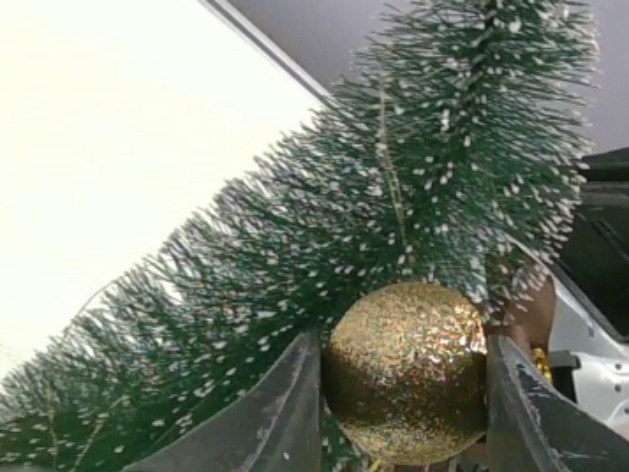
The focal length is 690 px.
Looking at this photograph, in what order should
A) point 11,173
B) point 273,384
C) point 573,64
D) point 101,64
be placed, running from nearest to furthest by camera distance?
point 273,384
point 573,64
point 11,173
point 101,64

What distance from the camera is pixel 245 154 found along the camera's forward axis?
58.2 centimetres

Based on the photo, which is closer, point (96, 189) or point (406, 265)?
point (406, 265)

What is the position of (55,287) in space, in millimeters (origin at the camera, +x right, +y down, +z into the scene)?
(-155, 32, 443)

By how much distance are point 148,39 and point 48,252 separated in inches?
7.77

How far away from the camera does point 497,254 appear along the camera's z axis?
0.613 ft

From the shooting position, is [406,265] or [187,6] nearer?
[406,265]

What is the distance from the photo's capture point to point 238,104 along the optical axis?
1.958 ft

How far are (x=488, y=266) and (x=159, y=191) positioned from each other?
36.5 centimetres

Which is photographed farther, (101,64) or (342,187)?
(101,64)

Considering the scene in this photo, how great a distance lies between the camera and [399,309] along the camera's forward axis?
0.14 meters

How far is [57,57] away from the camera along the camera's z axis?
1.640 ft

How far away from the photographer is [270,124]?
614mm

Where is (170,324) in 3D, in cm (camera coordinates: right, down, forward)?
(-4.7, 3.0, 23.5)

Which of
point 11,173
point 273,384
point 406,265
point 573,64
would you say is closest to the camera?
point 273,384

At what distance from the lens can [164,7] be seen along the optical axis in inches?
22.81

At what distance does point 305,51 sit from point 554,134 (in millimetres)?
548

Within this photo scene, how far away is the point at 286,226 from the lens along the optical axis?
20.5 cm

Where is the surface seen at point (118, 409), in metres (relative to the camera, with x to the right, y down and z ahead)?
(-0.067, 0.061, 0.250)

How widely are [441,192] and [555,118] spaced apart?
35 mm

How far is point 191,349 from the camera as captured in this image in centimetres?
22.9

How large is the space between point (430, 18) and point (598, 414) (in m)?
0.41

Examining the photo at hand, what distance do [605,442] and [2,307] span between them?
1.307ft
